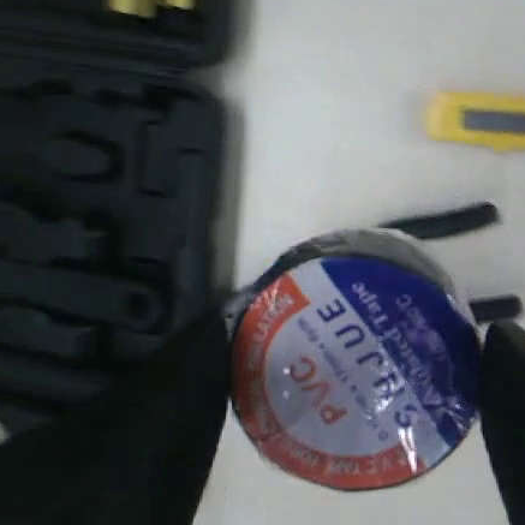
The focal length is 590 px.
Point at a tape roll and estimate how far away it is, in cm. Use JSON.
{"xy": [357, 339], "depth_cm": 11.6}
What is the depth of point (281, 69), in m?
0.291
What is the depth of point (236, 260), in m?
0.302
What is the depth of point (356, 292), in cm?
11.4
